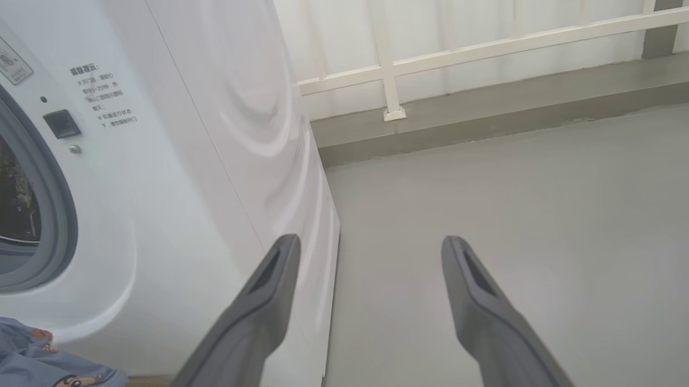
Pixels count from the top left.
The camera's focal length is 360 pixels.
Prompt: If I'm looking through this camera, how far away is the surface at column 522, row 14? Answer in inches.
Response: 41.9 in

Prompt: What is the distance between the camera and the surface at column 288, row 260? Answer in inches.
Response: 3.8 in

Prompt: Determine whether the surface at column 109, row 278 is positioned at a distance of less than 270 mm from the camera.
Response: No

